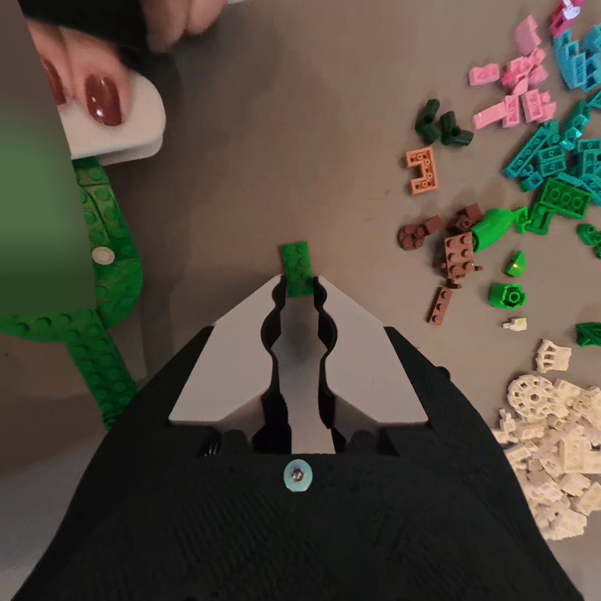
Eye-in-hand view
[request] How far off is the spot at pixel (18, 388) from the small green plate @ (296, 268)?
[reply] 180 millimeters
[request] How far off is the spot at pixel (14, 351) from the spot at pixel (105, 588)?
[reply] 178 millimeters
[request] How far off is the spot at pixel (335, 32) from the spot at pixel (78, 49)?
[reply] 136 millimeters
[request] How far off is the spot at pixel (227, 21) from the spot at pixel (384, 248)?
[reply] 155 millimeters
